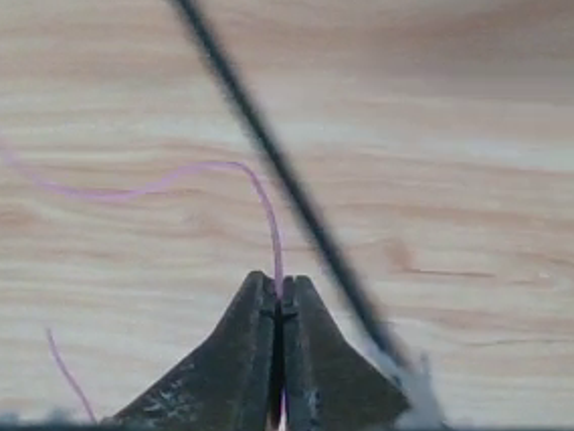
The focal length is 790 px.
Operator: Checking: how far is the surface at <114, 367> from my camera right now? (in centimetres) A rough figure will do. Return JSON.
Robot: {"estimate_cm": 23}
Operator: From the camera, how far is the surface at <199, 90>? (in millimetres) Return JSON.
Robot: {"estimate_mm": 204}
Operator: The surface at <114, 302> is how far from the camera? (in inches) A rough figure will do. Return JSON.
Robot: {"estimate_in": 9}
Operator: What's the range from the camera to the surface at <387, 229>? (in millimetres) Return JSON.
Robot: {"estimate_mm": 196}
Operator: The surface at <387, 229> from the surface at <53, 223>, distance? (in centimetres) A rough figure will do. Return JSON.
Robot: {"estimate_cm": 9}
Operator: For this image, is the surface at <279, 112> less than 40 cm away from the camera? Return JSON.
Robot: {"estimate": true}
